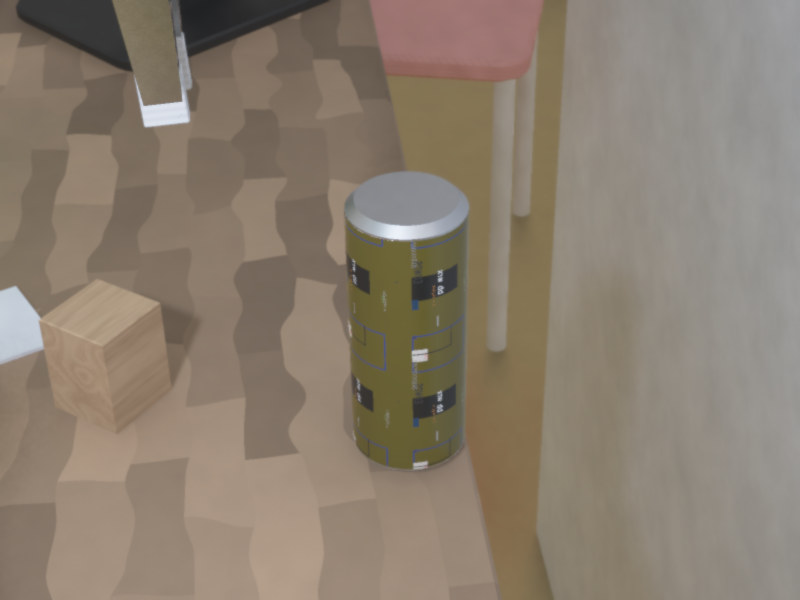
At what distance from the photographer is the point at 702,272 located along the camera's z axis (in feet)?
3.172

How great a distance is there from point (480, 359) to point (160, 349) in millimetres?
1363

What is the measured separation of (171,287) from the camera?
77.9 centimetres

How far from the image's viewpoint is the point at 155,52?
0.441 meters

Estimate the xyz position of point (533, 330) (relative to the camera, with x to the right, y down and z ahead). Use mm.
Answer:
(198, 45, 2083)

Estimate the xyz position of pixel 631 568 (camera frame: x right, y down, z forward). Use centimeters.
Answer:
(20.5, 23.7, 124.1)

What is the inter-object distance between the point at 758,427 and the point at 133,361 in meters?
0.407

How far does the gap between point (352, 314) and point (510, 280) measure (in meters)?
1.590

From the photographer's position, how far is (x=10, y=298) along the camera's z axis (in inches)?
30.25

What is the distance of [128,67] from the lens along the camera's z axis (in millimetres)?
1002

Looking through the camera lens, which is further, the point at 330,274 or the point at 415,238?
the point at 330,274

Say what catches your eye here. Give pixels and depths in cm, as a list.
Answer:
- can (407,318): 59.7 cm

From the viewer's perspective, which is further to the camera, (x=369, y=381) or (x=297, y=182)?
(x=297, y=182)

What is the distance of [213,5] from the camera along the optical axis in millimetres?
1076

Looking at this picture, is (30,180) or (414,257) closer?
(414,257)

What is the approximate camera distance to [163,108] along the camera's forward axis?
1.497 feet

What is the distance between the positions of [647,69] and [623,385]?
29.2 centimetres

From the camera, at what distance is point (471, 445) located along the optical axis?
187.2 centimetres
